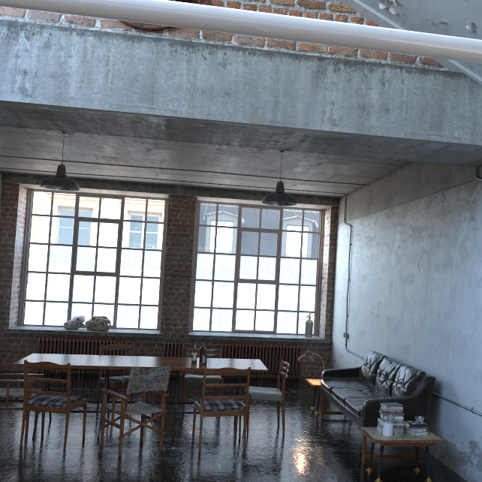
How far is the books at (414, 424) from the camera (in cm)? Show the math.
Edge pixels: (404, 425), (427, 423)
Physical size ≈ 25.6 cm
Size in the image = sqrt((427 - 404)^2 + (425 - 423)^2) = 23 px
Focal length ≈ 670 px
Distance from the camera = focal length * physical size / size in the image = 670 * 25.6 / 23 = 745.7 cm
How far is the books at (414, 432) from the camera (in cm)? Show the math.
Edge pixels: (404, 432), (428, 433)
Physical size ≈ 26.7 cm
Size in the image = sqrt((428 - 404)^2 + (433 - 432)^2) = 24 px
Distance from the camera = focal length * physical size / size in the image = 670 * 26.7 / 24 = 745.4 cm
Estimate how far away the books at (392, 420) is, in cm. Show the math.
Edge pixels: (377, 421), (405, 421)
Physical size ≈ 30.4 cm
Size in the image = 405 - 377 = 28 px
Distance from the camera = focal length * physical size / size in the image = 670 * 30.4 / 28 = 727.4 cm
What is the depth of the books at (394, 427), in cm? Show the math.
Edge pixels: (376, 427), (404, 428)
Physical size ≈ 30.8 cm
Size in the image = sqrt((404 - 376)^2 + (428 - 427)^2) = 28 px
Distance from the camera = focal length * physical size / size in the image = 670 * 30.8 / 28 = 737.0 cm
